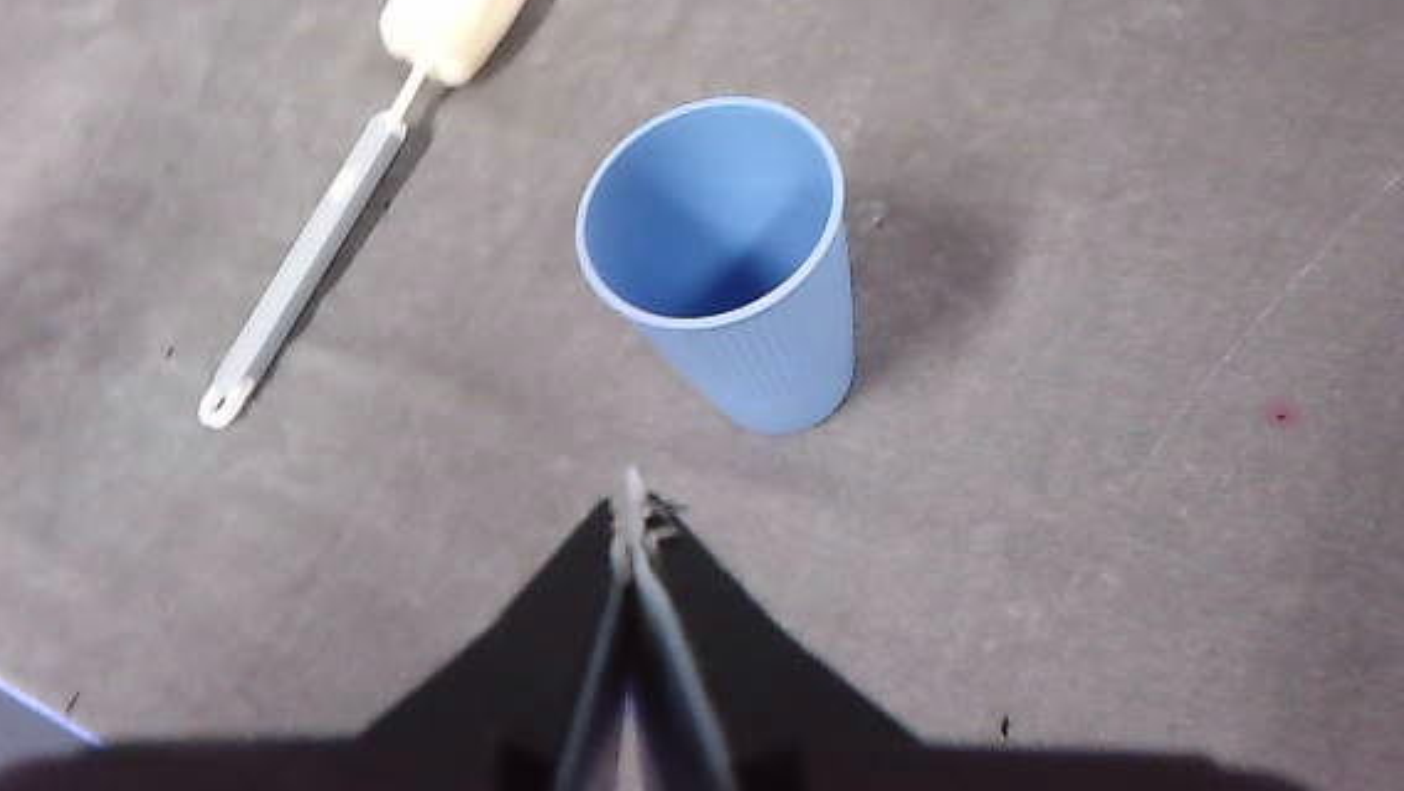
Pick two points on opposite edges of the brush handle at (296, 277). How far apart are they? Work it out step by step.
True size ≈ 17.8 cm
Opposite edges: (207, 427), (403, 100)
Size in the image = sqrt((403 - 207)^2 + (427 - 100)^2) = 381 px
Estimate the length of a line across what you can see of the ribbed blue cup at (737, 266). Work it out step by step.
True size ≈ 7.7 cm
Opposite edges: (586, 276), (845, 259)
Size in the image = sqrt((845 - 586)^2 + (276 - 259)^2) = 260 px
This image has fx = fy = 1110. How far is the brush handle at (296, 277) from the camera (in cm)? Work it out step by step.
Depth = focal length * true size / size in the image = 1110 * 17.8 / 381 = 51.9 cm
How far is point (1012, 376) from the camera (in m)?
0.390
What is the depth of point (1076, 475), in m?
0.366
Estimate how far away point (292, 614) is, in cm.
43.0
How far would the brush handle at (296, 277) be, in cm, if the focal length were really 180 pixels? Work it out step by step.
Depth = focal length * true size / size in the image = 180 * 17.8 / 381 = 8.4 cm
